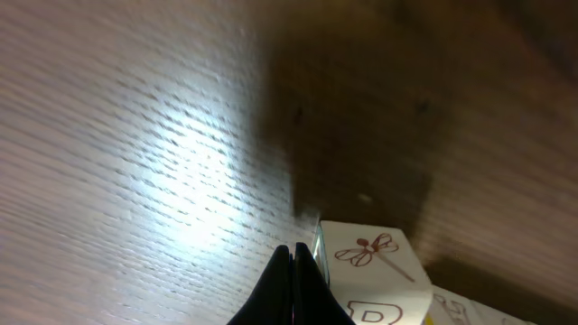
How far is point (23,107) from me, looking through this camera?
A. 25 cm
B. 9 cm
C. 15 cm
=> B.
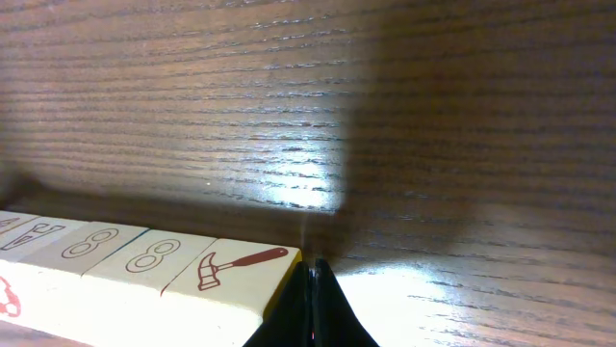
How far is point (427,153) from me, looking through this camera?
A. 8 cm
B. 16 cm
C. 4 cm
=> A.
